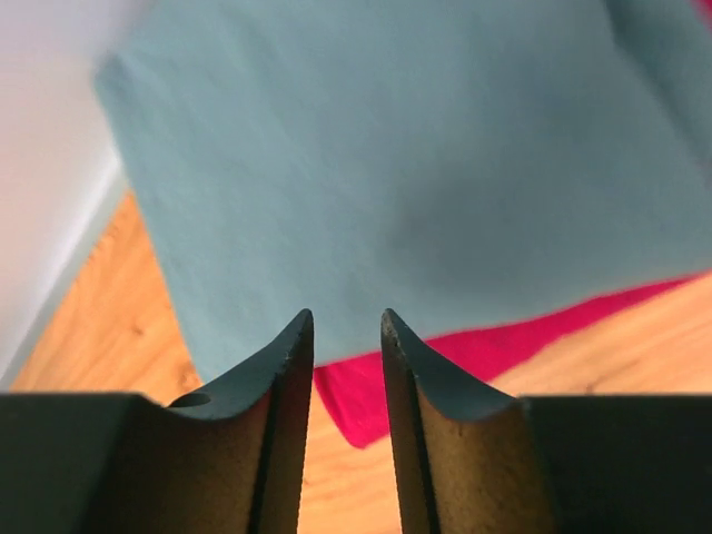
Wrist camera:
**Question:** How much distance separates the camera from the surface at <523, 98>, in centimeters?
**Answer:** Estimated at 16.9 centimeters.

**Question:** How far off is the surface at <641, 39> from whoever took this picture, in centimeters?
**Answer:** Estimated at 14.6 centimeters.

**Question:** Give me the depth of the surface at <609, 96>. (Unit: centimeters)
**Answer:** 15.4 centimeters from the camera.

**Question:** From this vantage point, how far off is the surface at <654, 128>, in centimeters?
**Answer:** Estimated at 14.8 centimeters.

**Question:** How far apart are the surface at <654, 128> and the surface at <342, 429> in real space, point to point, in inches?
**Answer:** Straight line: 7.9 inches.

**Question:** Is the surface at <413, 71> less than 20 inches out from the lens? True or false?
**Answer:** True.

